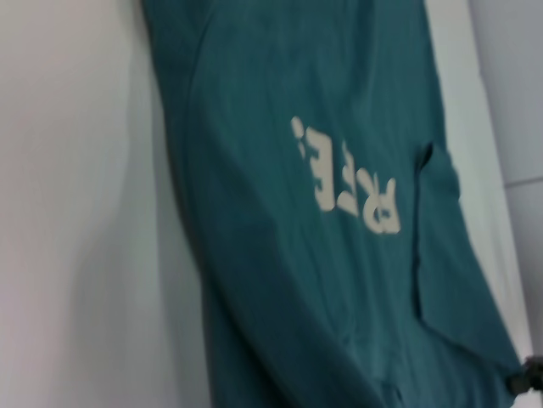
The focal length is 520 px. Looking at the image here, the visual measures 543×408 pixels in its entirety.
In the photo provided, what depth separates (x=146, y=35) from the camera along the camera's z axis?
0.832ft

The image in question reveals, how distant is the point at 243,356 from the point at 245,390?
1.6cm

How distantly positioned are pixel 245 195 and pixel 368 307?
0.152 m

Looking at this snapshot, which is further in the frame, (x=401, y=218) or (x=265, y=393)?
(x=401, y=218)

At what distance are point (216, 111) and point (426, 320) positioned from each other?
294mm

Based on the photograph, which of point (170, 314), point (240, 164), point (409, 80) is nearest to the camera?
point (170, 314)

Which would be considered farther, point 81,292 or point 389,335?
point 389,335

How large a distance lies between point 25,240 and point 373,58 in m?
0.362

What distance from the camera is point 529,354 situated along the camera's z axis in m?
0.829

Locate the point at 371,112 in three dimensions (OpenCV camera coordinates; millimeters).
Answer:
(89, -81, 441)

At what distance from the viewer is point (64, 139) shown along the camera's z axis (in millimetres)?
205

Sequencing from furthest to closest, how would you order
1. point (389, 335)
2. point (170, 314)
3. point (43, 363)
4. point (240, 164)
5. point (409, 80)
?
point (409, 80)
point (389, 335)
point (240, 164)
point (170, 314)
point (43, 363)

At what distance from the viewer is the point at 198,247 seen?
25.6 cm

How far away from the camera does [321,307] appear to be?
0.307 metres

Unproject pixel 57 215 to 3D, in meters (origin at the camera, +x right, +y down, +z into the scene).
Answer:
(-0.079, 0.003, 0.196)

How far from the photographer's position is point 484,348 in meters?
0.522

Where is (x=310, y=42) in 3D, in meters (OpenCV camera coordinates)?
(0.032, -0.119, 0.375)

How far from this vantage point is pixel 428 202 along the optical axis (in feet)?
1.673

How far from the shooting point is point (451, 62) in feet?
2.462

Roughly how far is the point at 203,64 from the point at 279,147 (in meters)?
0.076

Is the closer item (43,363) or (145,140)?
(43,363)

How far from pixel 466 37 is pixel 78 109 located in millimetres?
822

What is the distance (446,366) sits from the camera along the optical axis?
1.544 feet
